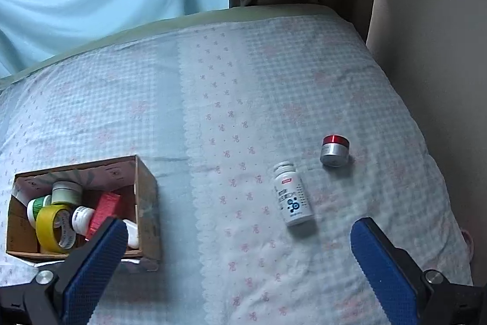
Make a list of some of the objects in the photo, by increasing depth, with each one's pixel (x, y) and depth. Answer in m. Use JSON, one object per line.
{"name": "yellow tape roll", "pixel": [55, 233], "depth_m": 0.370}
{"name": "white pill bottle", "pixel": [295, 207], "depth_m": 0.393}
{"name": "red box", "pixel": [110, 204], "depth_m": 0.417}
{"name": "silver jar with red lid", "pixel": [335, 148], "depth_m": 0.433}
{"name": "cardboard box", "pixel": [128, 176], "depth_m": 0.444}

